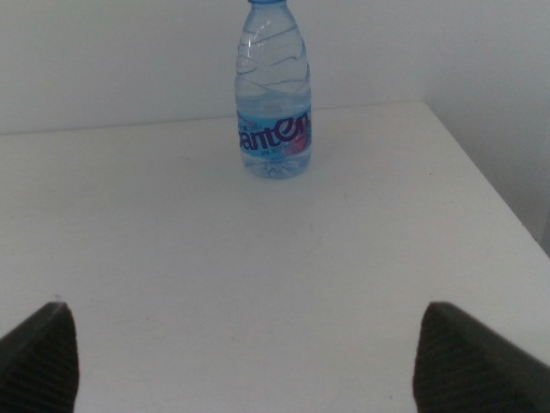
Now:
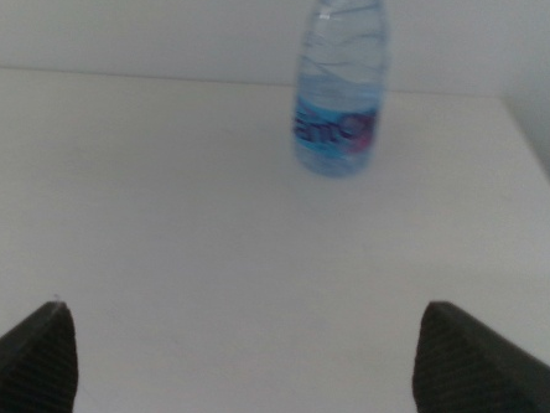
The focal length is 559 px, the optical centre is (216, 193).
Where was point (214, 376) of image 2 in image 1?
[190, 345]
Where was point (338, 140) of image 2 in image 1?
[278, 144]
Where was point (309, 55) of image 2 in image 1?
[240, 74]
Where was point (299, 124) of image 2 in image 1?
[243, 137]
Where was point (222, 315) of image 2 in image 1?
[192, 298]
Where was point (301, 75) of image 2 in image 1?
[240, 96]
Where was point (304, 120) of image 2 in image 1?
[246, 132]
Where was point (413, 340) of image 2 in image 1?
[360, 292]
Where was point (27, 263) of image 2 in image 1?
[12, 284]
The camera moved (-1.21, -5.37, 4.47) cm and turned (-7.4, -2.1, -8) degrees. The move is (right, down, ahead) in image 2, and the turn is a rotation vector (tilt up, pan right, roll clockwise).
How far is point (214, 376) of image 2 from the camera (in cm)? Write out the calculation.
Same point in image 1: (190, 345)
Lens distortion: small
Without the rotation = (190, 345) rotated by (7.4, 2.1, 8) degrees = (195, 266)
Shift in y = 266 - 376 = -110 px
Pixels from centre = 266 - 193 = 73 px
Depth = (focal length * move down - pixels from centre * move ahead) / shift = (559 * (-5.37) - 73 * 4.47) / (-110) = (-3001.83 - 326.31) / (-110) = -3328.14 / (-110) = 30.3 cm
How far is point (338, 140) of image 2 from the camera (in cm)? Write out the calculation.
Same point in image 1: (278, 144)
Lens distortion: small
Without the rotation = (278, 144) rotated by (7.4, 2.1, 8) degrees = (312, 81)
Shift in y = 81 - 140 = -59 px
Pixels from centre = 81 - 193 = -112 px
Depth = (focal length * move down - pixels from centre * move ahead) / shift = (559 * (-5.37) - (-112) * 4.47) / (-59) = (-3001.83 - (-500.64)) / (-59) = -2501.19 / (-59) = 42.4 cm
